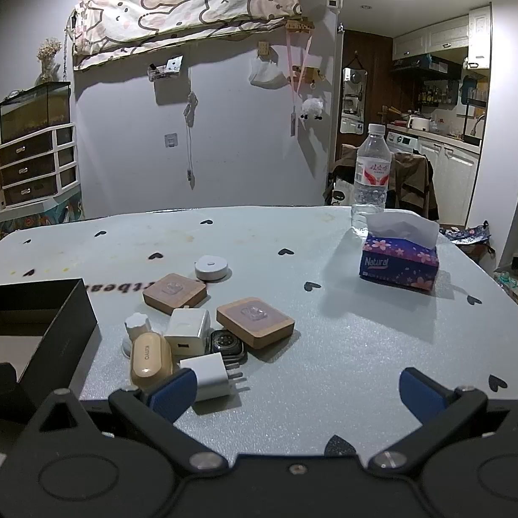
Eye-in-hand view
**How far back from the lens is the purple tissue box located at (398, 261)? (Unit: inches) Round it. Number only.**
17

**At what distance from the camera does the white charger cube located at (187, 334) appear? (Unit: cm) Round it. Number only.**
31

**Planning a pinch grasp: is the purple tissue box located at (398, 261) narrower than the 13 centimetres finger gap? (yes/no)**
Yes.

